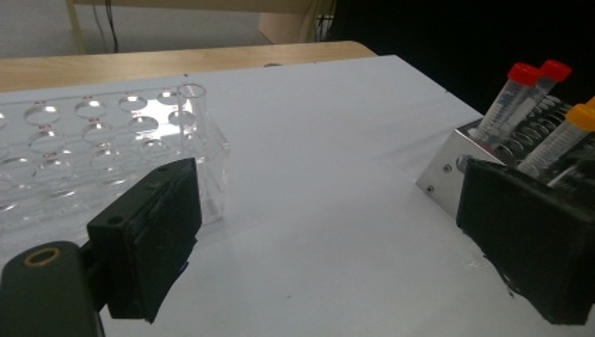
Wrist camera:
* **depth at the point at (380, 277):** 9.1 inches
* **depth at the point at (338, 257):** 9.3 inches
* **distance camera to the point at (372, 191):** 11.7 inches
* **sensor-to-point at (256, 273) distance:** 8.3 inches
